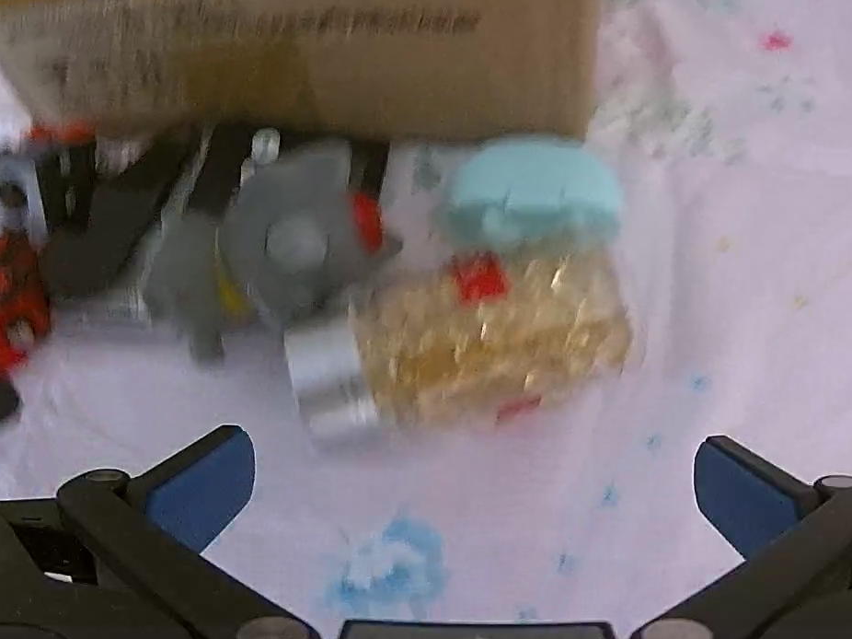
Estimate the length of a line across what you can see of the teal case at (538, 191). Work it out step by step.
Physical size ≈ 5.8 cm
Edge pixels: (443, 202), (618, 183)
Apparent size = √((618 − 443)² + (202 − 183)²) = 176 px
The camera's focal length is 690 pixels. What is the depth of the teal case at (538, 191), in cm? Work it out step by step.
Distance = focal length × physical size ÷ apparent size = 690 × 5.8 ÷ 176 = 22.7 cm
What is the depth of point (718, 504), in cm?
12.0
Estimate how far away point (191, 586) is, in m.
0.062
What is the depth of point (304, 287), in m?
0.186
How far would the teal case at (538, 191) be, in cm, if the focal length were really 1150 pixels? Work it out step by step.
Distance = focal length × physical size ÷ apparent size = 1150 × 5.8 ÷ 176 = 37.9 cm
